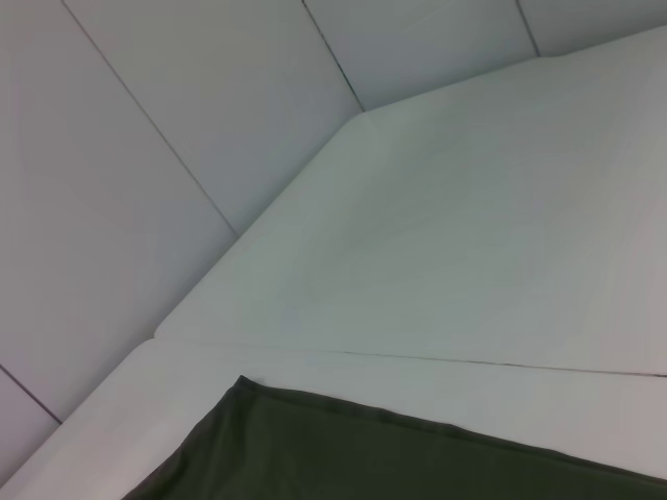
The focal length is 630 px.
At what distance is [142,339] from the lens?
0.941m

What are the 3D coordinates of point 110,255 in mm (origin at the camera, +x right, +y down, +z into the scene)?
(-326, 4, 910)

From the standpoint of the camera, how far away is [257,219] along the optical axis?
1076 millimetres

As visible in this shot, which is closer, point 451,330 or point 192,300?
point 451,330

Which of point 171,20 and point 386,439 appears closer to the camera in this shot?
point 386,439

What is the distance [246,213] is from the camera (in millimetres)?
1082

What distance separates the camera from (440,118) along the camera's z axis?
980 mm

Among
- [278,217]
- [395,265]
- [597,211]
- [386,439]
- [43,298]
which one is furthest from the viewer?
[278,217]

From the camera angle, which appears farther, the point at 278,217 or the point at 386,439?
the point at 278,217

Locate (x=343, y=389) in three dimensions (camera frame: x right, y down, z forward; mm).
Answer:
(4, 122, 565)

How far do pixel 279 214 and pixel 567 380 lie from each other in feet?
2.184

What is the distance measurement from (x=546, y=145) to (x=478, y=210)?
0.123m

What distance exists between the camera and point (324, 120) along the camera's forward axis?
1199 millimetres

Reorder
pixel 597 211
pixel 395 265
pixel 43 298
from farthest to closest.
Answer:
1. pixel 43 298
2. pixel 395 265
3. pixel 597 211

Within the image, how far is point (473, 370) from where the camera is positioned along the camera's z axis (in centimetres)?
49.6

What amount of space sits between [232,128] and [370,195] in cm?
30.6

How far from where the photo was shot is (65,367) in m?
0.864

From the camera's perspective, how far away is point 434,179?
0.818m

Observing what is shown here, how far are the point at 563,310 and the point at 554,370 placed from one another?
6.2cm

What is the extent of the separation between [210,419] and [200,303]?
11.64 inches

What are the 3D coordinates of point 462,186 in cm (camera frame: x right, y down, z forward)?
(14.8, -7.9, 75.7)

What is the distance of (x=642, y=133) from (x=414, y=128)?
0.419m

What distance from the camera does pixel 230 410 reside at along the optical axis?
62.9cm
